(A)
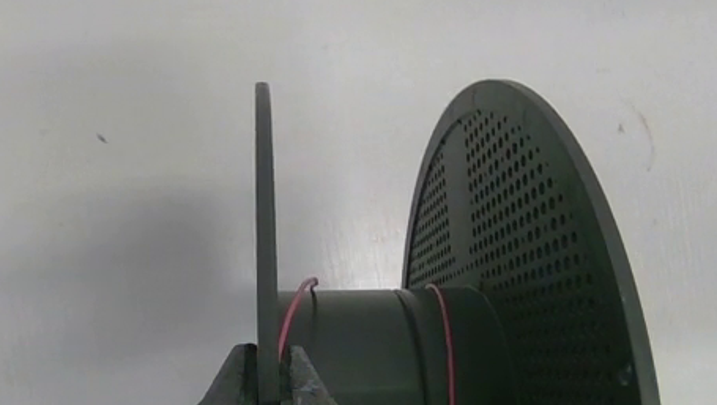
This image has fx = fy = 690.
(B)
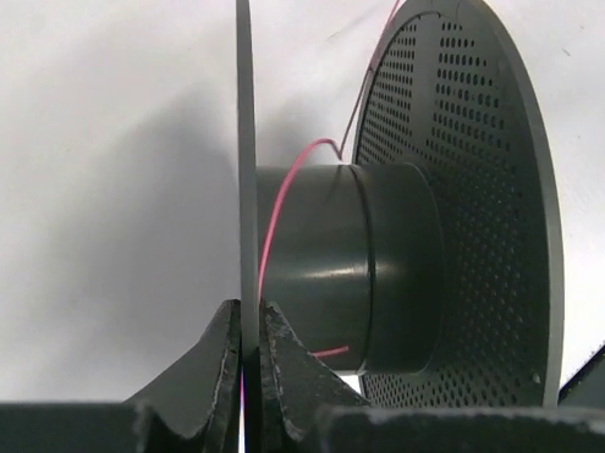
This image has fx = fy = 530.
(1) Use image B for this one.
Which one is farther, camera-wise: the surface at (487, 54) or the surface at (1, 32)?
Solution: surface at (1, 32)
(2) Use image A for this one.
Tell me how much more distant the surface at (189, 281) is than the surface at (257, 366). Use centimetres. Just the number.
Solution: 24.2
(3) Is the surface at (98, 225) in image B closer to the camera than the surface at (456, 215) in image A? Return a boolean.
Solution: false
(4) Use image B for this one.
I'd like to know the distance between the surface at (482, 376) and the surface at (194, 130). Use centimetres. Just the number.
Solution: 20.9
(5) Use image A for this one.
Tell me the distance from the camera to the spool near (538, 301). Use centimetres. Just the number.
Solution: 16.3
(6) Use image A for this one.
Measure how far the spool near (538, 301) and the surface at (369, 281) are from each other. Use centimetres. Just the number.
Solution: 22.7
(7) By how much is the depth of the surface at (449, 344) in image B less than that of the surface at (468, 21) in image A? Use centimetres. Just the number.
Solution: 24.7
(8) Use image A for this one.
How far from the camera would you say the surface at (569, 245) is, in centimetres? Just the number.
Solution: 15.1
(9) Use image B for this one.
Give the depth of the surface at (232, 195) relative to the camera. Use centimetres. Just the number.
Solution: 30.3
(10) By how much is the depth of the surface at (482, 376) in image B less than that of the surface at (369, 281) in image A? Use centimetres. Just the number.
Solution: 23.6
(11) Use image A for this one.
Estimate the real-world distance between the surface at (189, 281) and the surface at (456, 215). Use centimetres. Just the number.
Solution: 19.3
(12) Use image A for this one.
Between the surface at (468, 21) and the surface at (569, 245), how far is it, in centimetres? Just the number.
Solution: 29.2
